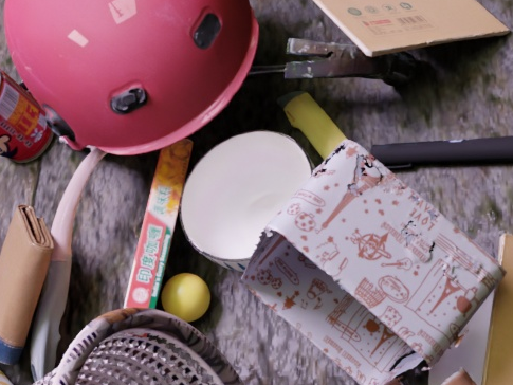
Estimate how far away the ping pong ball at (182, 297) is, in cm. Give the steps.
Edges: (160, 297), (211, 297)
Physical size ≈ 4.2 cm
Apparent size = 211 - 160 = 51 px
Focal length ≈ 970 px
Distance from the camera = focal length · physical size / apparent size = 970 · 4.2 / 51 = 79.9 cm
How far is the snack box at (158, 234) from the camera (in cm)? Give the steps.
Edges: (176, 142), (139, 308)
Physical size ≈ 14.3 cm
Apparent size = √((176 - 139)² + (308 - 142)²) = 170 px
Distance from the camera = focal length · physical size / apparent size = 970 · 14.3 / 170 = 81.6 cm
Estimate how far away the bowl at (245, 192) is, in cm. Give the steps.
Edges: (284, 134), (200, 253)
Physical size ≈ 11.9 cm
Apparent size = √((284 - 200)² + (253 - 134)²) = 146 px
Distance from the camera = focal length · physical size / apparent size = 970 · 11.9 / 146 = 79.1 cm
